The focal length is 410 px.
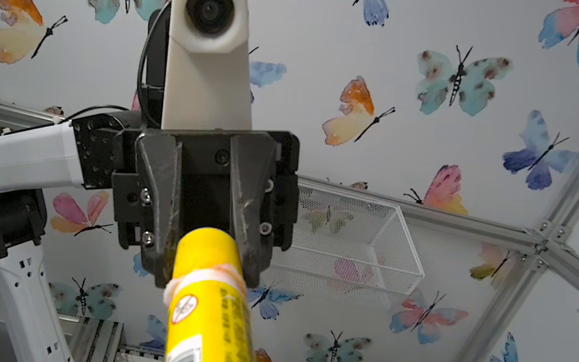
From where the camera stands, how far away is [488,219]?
853 mm

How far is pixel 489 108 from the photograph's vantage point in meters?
0.780

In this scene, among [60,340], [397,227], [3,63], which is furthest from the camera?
[397,227]

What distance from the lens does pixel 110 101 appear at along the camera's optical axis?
2.083 feet

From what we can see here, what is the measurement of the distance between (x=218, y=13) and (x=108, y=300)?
74.2cm

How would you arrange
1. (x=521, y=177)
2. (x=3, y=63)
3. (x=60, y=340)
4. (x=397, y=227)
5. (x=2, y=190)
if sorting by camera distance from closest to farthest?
(x=2, y=190) → (x=60, y=340) → (x=3, y=63) → (x=397, y=227) → (x=521, y=177)

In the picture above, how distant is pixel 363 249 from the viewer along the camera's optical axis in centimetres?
78.3

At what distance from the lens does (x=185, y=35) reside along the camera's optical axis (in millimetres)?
169

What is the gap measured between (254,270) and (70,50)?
565 millimetres

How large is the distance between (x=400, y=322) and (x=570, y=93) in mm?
476

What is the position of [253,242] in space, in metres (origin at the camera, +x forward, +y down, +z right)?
(0.178, 0.025, -0.016)

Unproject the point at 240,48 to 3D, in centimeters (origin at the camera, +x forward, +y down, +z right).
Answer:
(17.9, -5.2, -2.2)

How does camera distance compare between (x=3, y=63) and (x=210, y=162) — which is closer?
(x=210, y=162)

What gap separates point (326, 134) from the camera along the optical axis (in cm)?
74.8

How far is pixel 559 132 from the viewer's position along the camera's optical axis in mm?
811

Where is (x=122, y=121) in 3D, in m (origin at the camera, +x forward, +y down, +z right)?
(0.301, -0.043, -0.128)

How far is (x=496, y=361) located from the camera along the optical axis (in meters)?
0.910

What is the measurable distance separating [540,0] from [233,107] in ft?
2.281

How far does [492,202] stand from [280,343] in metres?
0.478

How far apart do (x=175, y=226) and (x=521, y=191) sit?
81.4cm

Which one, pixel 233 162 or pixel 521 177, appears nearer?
pixel 233 162

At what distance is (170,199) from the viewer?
16.7 cm

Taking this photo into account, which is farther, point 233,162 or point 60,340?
point 60,340
